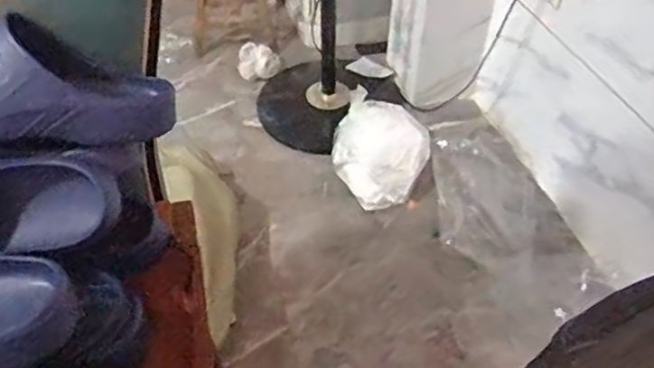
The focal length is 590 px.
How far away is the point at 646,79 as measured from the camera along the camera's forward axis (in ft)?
3.558

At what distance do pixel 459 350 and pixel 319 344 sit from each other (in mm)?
272

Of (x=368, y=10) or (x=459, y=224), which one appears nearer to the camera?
(x=459, y=224)

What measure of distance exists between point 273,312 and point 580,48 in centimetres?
83.6

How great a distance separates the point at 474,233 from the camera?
4.425 feet

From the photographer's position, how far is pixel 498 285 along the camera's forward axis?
4.127 ft

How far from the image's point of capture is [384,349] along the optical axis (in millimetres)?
1204

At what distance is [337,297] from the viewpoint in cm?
129.6

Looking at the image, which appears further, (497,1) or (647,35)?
(497,1)

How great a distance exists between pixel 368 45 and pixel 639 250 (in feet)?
3.520

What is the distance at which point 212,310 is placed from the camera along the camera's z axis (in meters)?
1.217

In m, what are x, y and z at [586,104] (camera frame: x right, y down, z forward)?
(0.527, -0.164, 1.254)

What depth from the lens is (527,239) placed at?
1326mm

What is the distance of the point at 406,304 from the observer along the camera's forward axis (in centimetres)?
126.4

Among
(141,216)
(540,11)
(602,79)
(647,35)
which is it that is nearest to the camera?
(141,216)

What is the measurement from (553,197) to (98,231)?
1.144 meters

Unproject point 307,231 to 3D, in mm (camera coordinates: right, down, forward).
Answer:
(-48, 112, 1423)

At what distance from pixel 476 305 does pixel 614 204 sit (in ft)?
1.101

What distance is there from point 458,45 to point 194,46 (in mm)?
843

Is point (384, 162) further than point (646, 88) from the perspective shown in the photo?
Yes

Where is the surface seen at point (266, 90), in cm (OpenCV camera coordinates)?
(-18.0, -27.8, 174.6)

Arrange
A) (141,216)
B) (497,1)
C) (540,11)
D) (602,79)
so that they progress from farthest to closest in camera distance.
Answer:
(497,1)
(540,11)
(602,79)
(141,216)

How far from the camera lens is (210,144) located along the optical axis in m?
1.601
